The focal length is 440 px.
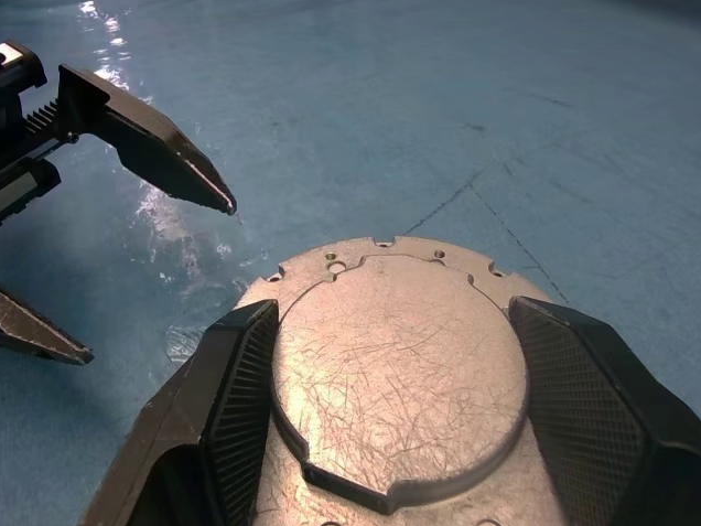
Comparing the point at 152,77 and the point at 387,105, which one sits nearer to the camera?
the point at 387,105

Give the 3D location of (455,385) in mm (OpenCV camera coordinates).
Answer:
(21, 25, 89)

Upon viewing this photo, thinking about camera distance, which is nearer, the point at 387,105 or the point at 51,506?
the point at 51,506

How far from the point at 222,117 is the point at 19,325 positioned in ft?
0.69

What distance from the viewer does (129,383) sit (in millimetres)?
145

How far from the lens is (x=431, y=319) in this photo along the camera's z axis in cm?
10.1

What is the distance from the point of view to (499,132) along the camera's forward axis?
266 mm

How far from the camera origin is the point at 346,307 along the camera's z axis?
4.08 inches

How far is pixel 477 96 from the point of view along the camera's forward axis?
0.995 feet

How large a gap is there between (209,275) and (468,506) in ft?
0.45

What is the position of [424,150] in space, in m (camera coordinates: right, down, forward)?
(0.043, -0.065, 0.251)

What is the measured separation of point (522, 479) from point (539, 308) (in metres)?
0.03

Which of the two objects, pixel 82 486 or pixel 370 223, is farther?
pixel 370 223

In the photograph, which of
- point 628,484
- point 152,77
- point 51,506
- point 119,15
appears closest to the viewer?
point 628,484

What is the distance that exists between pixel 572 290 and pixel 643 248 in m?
0.05

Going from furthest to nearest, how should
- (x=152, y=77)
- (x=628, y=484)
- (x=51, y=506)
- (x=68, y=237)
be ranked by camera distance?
1. (x=152, y=77)
2. (x=68, y=237)
3. (x=51, y=506)
4. (x=628, y=484)

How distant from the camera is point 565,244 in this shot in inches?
7.62

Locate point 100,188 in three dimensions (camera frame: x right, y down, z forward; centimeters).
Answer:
(-13.1, -4.0, 22.5)

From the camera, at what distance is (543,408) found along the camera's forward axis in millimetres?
86

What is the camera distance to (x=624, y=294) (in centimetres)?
17.3

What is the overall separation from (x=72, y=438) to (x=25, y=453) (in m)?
0.01

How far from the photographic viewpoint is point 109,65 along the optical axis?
35.8cm

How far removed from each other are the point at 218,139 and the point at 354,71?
0.14 m
